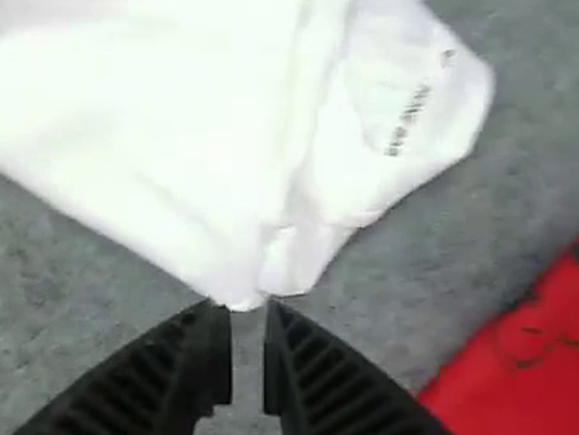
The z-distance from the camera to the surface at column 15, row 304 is 24.4 cm.
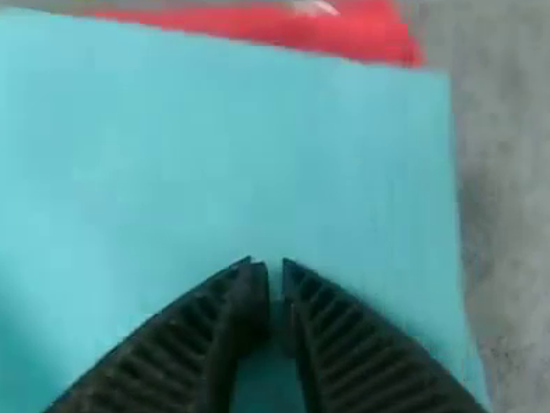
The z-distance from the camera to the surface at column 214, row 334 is 11.2 cm.
